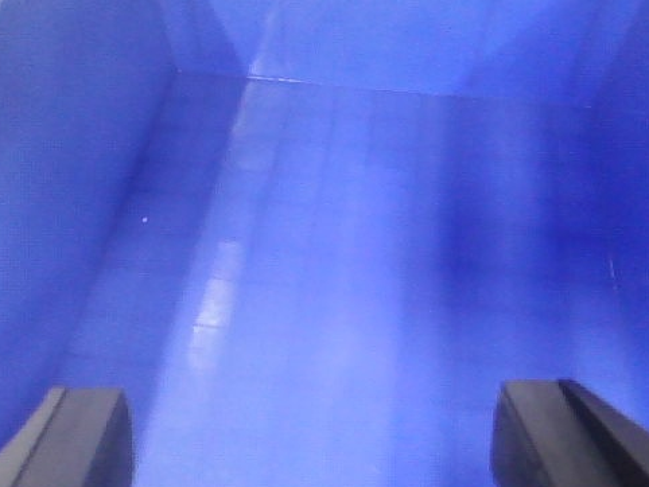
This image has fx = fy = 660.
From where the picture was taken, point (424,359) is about 37.2 centimetres away.
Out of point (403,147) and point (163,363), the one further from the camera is point (403,147).
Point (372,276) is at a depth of 40.6 centimetres.
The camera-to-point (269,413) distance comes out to 34.8 centimetres.
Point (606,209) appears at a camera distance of 43.5 centimetres.
